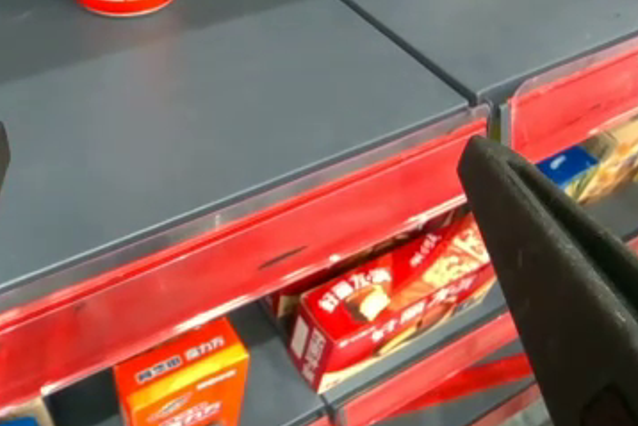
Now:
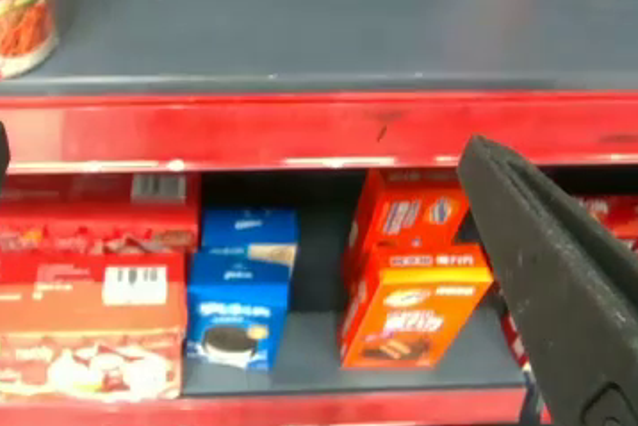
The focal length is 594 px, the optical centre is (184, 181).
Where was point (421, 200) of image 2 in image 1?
hidden
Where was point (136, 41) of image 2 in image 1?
out of view
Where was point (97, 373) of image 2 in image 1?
out of view
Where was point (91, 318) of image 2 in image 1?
out of view
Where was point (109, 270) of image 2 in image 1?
out of view
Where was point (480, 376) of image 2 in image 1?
[283, 423]
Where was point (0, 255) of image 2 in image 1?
out of view
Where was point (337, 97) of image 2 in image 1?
out of view
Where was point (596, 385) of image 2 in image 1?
on the gripper
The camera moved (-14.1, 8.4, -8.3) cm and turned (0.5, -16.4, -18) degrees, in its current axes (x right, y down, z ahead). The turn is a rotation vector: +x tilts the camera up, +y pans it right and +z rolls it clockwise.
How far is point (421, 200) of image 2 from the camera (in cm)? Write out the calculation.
Same point in image 1: hidden, so can't triangulate
Estimated depth ~ 59.1 cm
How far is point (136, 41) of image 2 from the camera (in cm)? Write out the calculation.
Same point in image 1: out of view, so can't triangulate
Estimated depth ~ 34.0 cm
